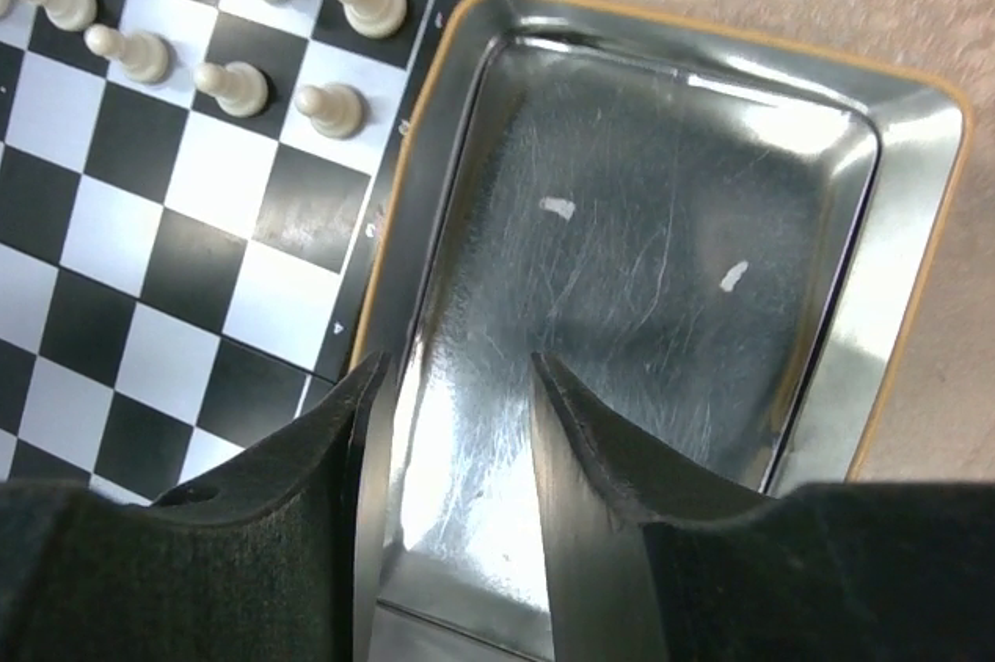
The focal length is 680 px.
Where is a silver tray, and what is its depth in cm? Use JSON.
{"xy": [692, 168], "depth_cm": 19.6}
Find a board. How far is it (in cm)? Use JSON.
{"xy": [82, 250], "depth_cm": 22.3}
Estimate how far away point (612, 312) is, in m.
0.204
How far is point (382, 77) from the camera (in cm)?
19.7
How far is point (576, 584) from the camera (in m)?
0.084
